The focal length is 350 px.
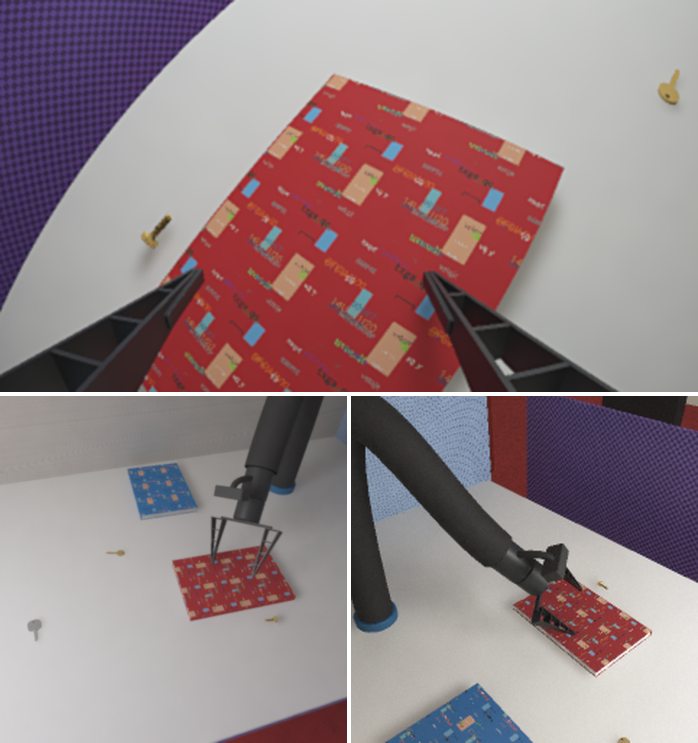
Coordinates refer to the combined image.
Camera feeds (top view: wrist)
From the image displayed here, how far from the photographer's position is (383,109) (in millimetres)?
219

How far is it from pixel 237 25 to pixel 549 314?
388 millimetres

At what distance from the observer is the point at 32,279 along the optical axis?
25.8 centimetres

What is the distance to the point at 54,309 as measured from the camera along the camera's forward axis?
0.232 m

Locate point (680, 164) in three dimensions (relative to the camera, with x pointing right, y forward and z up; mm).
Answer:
(220, 159, 17)

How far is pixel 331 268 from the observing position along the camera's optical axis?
0.588 feet

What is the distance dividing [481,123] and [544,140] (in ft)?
0.140

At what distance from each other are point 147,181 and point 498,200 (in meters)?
0.268

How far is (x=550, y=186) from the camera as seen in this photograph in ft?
0.550

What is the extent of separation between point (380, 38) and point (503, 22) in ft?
0.351

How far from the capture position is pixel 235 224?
0.677 feet

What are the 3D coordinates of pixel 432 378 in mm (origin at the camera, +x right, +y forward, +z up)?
(38, 142, -83)

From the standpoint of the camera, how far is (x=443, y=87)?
23.3 centimetres

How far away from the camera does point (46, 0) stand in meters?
0.306

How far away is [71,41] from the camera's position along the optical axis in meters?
0.373

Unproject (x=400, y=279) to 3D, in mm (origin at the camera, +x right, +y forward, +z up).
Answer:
(25, 168, -41)
